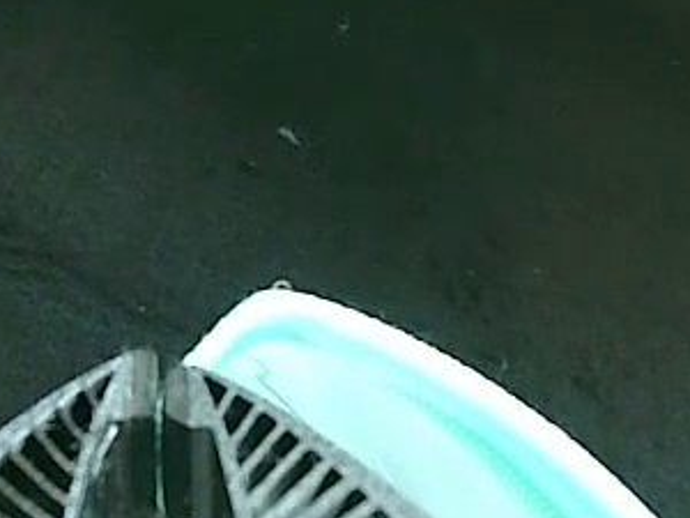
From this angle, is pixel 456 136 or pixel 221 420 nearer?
pixel 221 420

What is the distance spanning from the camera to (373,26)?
40.3 cm

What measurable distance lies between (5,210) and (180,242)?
67 millimetres

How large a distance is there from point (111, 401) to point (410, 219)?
0.254 meters

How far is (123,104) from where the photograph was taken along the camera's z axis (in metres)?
0.390

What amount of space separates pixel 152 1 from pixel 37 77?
0.180ft

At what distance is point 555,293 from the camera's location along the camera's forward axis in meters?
0.360

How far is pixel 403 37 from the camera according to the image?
0.401m

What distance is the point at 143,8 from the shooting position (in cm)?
40.9

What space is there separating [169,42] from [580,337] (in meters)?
0.189

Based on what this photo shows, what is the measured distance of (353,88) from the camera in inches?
15.44

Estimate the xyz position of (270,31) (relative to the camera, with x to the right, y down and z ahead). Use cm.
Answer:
(-2.9, -8.8, 40.3)

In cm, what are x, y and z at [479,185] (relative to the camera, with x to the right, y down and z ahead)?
(4.8, -2.6, 37.6)

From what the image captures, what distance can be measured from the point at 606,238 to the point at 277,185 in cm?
11.6

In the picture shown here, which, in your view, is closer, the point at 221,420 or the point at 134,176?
the point at 221,420

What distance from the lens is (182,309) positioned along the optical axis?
1.165 ft

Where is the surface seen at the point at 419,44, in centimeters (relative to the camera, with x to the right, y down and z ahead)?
(2.8, -8.1, 39.9)

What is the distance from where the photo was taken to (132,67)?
0.398 m

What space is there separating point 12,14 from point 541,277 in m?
0.230

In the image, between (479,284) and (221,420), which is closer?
(221,420)

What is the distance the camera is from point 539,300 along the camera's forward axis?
1.177 feet
